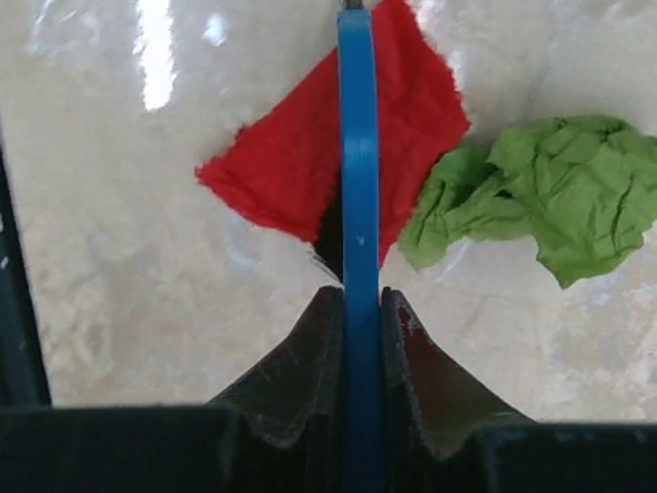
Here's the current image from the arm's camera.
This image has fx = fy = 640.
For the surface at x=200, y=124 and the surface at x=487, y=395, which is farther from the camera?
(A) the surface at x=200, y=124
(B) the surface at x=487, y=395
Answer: A
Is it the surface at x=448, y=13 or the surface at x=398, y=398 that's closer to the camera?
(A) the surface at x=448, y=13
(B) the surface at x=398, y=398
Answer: B
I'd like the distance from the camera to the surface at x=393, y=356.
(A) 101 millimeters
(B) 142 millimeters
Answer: A
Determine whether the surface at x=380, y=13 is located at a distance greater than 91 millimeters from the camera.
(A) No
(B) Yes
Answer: B
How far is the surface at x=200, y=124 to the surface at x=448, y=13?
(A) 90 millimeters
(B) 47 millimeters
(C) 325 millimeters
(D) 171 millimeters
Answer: A
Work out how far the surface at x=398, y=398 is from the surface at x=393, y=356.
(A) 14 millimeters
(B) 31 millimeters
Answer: A
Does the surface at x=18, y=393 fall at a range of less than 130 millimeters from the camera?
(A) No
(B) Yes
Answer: A
